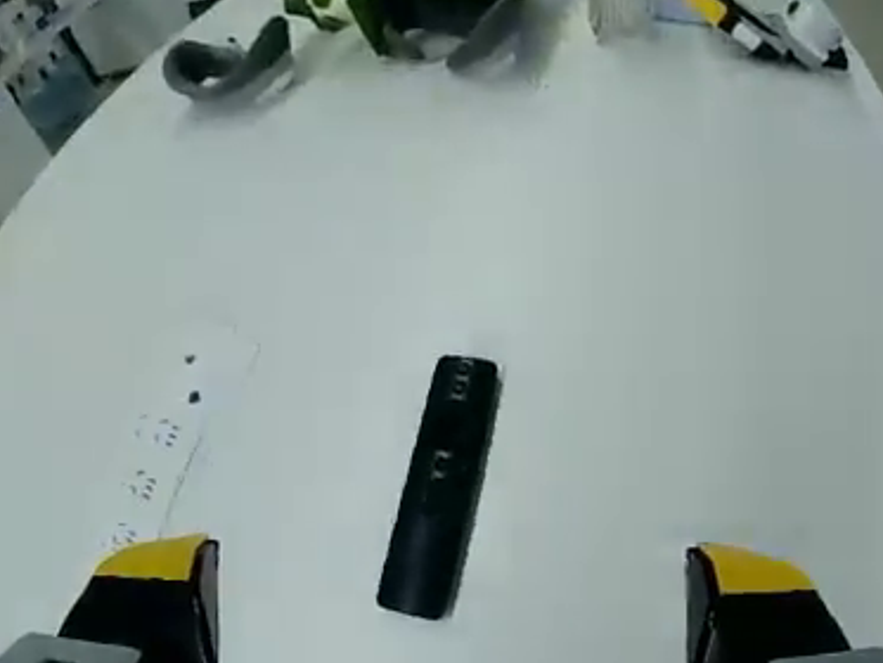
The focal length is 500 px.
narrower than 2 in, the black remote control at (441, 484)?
yes

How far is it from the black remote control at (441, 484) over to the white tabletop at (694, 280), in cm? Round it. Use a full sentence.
The white tabletop at (694, 280) lies at a distance from the black remote control at (441, 484) of about 21 cm.

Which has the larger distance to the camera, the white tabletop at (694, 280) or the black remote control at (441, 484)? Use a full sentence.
Comparing how far the white tabletop at (694, 280) and the black remote control at (441, 484) are from the camera, the farther is the white tabletop.

